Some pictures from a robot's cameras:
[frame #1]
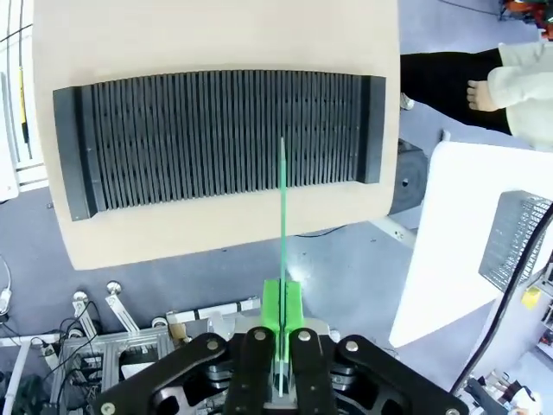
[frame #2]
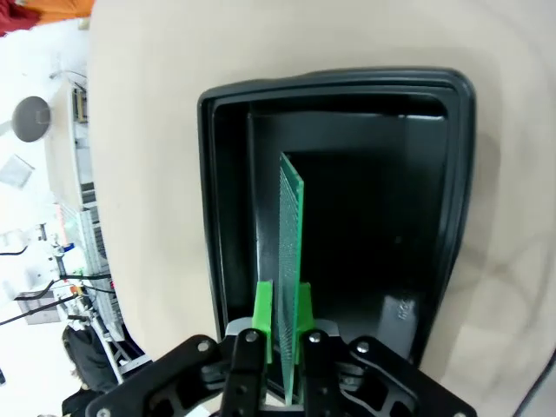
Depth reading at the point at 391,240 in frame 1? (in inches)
74.4 in.
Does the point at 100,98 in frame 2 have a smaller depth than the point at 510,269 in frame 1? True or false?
True.
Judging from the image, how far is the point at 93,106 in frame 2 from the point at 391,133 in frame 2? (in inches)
17.1 in.
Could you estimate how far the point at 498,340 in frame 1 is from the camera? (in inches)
155.5 in.
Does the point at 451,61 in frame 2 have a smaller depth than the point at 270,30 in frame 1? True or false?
True.
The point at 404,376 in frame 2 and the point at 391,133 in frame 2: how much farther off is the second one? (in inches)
1.7 in.
